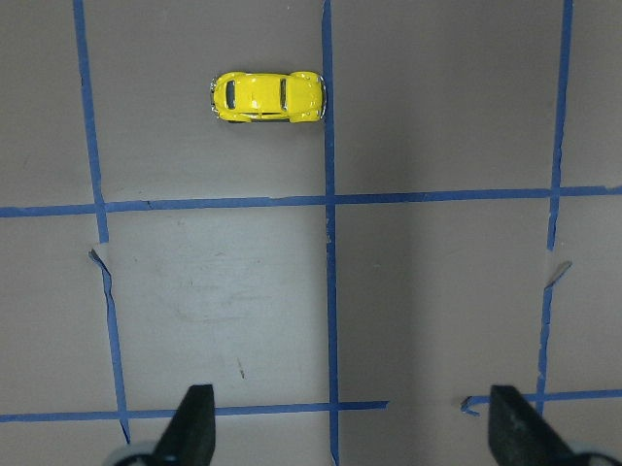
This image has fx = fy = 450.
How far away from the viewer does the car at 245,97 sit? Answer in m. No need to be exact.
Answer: 0.43 m
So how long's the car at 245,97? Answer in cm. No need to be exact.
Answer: 11 cm
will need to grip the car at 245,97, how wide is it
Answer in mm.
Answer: 44 mm
